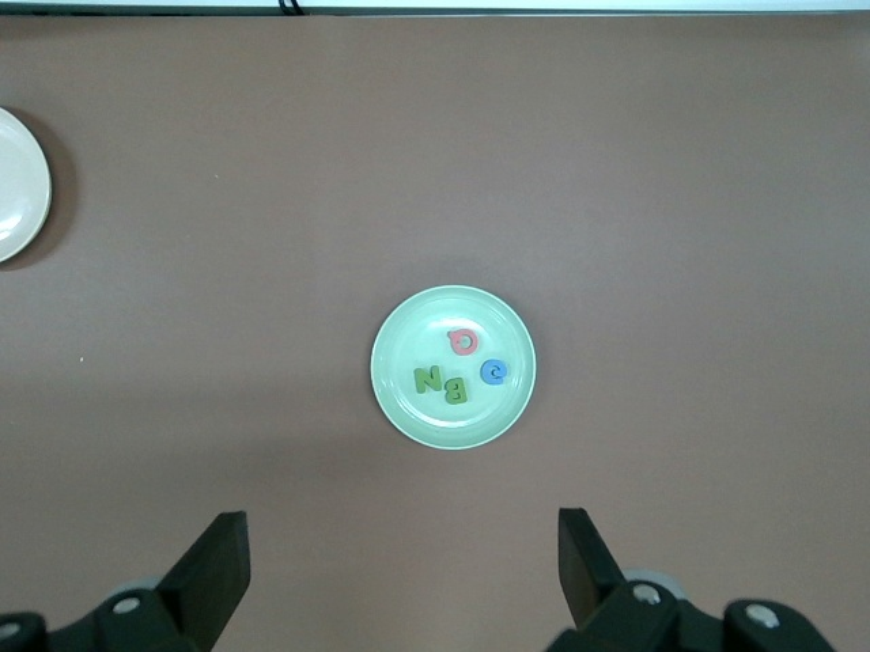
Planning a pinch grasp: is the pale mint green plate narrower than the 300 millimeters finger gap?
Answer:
yes
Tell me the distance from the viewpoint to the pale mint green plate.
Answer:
649 millimeters
